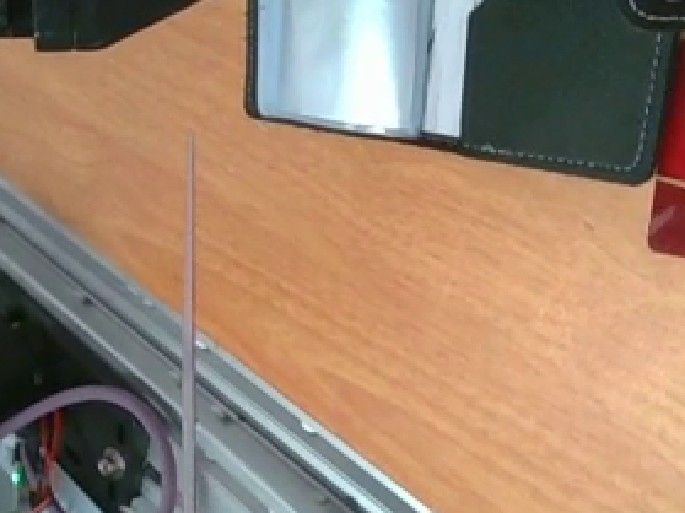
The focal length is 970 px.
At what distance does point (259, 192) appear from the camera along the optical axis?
36.9 centimetres

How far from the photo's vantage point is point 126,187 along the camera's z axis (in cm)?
42.8

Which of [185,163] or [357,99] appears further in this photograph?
[185,163]

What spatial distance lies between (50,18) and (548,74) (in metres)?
0.134

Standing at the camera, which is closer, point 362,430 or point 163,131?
point 362,430

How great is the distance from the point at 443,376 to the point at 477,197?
0.199 feet

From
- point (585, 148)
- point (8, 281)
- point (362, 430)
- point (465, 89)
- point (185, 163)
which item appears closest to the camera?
point (585, 148)

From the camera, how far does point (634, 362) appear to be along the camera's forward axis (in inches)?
10.93

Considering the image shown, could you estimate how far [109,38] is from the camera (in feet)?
0.719

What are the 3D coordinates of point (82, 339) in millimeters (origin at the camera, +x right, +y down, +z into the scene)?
(-129, 41, 467)

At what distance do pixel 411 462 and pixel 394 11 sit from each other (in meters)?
0.150

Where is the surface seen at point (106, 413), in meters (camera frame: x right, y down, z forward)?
(-0.112, 0.075, 0.446)

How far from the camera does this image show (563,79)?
0.889 feet

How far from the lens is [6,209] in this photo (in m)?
0.512

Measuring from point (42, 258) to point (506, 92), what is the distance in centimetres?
29.6

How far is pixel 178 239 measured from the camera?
40.8 cm

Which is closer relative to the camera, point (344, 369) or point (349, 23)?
point (349, 23)

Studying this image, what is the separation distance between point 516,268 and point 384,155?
0.060m

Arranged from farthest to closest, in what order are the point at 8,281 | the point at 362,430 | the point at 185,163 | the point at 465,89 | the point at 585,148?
1. the point at 8,281
2. the point at 185,163
3. the point at 362,430
4. the point at 465,89
5. the point at 585,148

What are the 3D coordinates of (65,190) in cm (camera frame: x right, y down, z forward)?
(-13.6, -3.3, 46.3)

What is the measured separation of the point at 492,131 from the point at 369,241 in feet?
0.216

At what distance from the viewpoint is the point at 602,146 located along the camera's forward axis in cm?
26.7

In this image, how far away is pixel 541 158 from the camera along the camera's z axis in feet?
0.912
